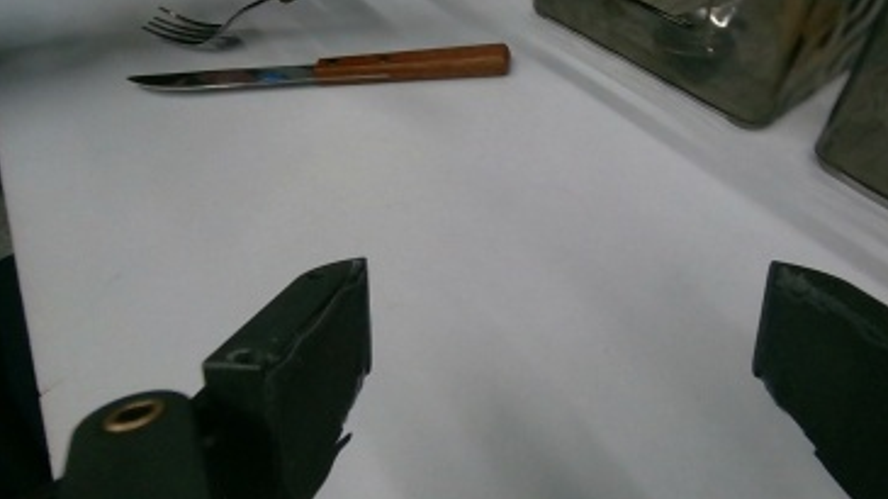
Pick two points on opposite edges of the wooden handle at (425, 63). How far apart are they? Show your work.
Real size ≈ 9.5 cm
Edge pixels: (314, 69), (509, 59)
Apparent size = √((509 - 314)² + (69 - 59)²) = 195 px
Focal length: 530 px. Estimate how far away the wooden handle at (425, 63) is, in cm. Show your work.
Depth = focal length × real size / apparent size = 530 × 9.5 / 195 = 25.8 cm
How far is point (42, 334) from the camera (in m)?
0.188
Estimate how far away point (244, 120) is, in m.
0.255
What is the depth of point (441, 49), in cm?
25.8
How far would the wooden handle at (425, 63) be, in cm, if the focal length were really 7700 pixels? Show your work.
Depth = focal length × real size / apparent size = 7700 × 9.5 / 195 = 375.1 cm
